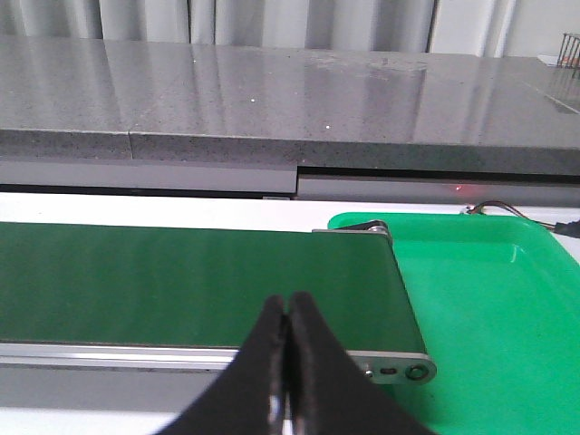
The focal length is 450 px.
1. The spot at pixel (509, 174) is how far from the camera?
24.8 in
2. So how far away from us is the spot at pixel (391, 226) in this picture?
21.5 in
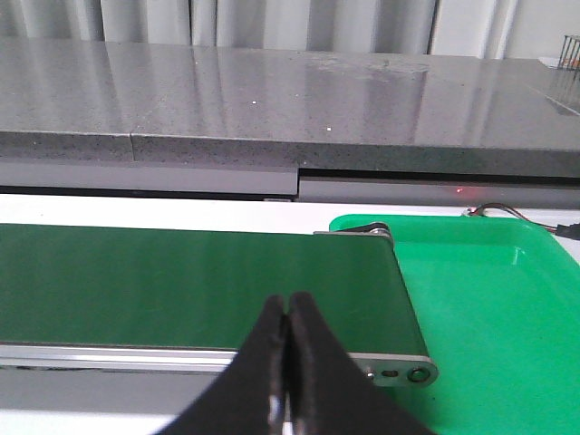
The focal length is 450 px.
3. The spot at pixel (328, 186) is how far from the camera?
25.0 in
4. So how far away from us is the spot at pixel (275, 235) in this picture?
17.4 in
